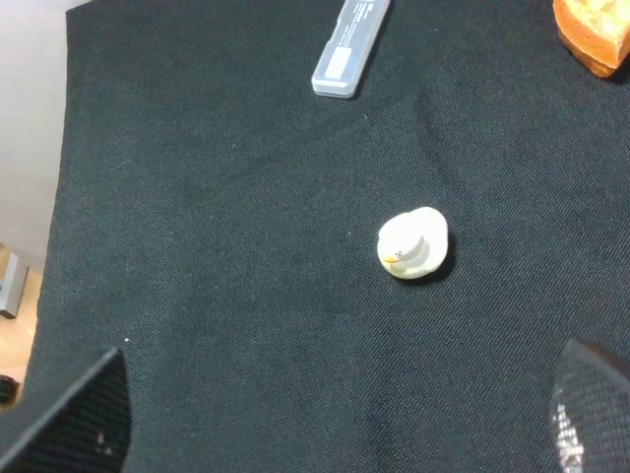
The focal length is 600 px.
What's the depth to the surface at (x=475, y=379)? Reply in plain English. Along the camera's viewing axis, the surface at (x=475, y=379) is 35.4 centimetres out.
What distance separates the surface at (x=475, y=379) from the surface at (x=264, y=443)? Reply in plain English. The distance of the surface at (x=475, y=379) from the surface at (x=264, y=443) is about 13.0 centimetres.
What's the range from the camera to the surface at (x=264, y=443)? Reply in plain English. The z-distance from the camera to the surface at (x=264, y=443) is 35.5 centimetres.
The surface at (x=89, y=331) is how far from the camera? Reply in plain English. As far as I can tell, the surface at (x=89, y=331) is 41.6 centimetres from the camera.
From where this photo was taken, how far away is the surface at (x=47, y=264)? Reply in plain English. In camera coordinates, the surface at (x=47, y=264) has a depth of 45.7 centimetres.
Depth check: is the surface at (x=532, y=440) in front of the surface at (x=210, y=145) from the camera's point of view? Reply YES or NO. YES
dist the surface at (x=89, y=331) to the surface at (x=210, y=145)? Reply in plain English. Straight-line distance, the surface at (x=89, y=331) to the surface at (x=210, y=145): 17.3 centimetres.
